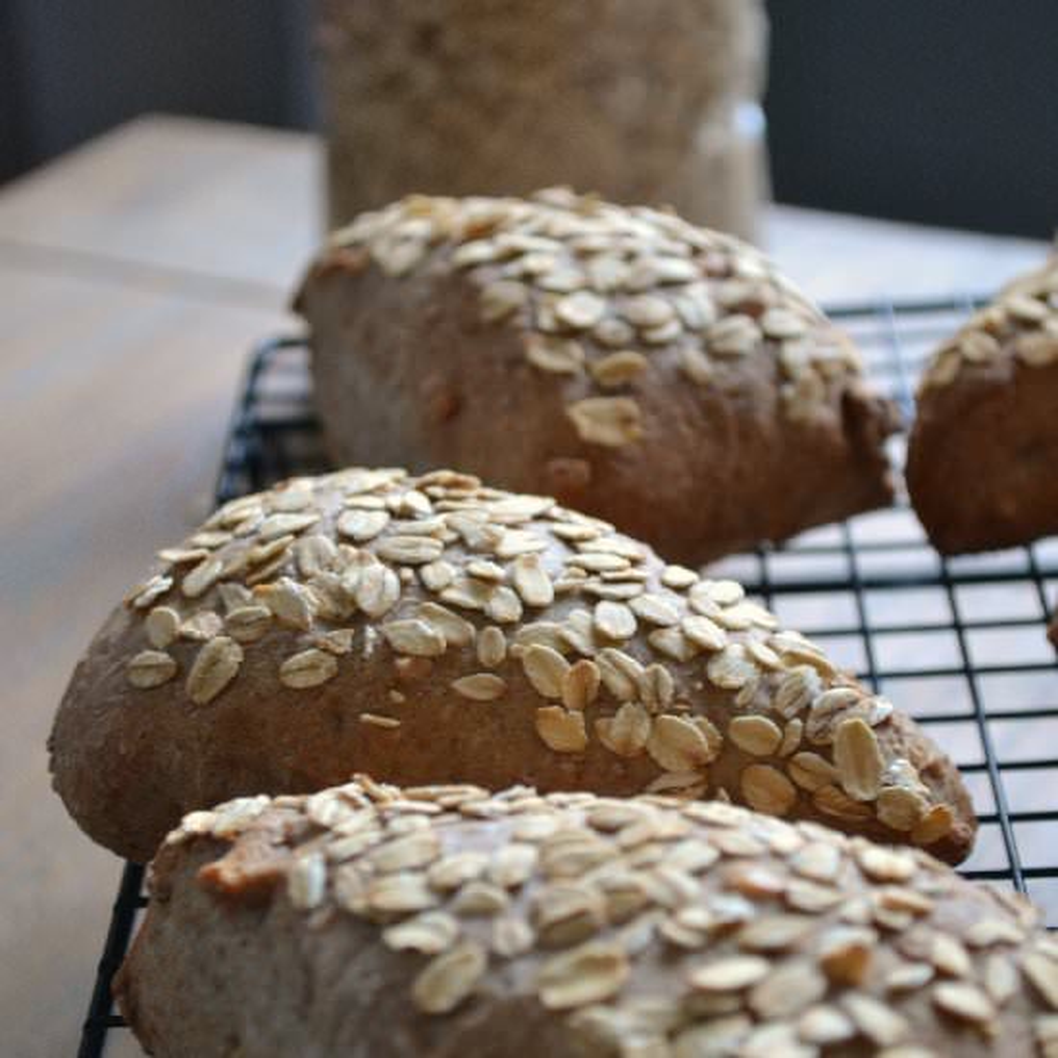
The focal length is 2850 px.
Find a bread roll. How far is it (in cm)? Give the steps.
Location: (468, 670)
Edge pixels: (91, 647), (953, 770)
Span in the image = sqrt((953 - 91)^2 + (770 - 647)^2) = 871 px
Physical span ≈ 12.5 cm
Distance = focal length * physical span / span in the image = 2850 * 12.5 / 871 = 40.9 cm
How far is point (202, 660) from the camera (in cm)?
41.2
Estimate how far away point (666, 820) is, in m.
0.361
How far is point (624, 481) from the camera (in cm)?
48.3
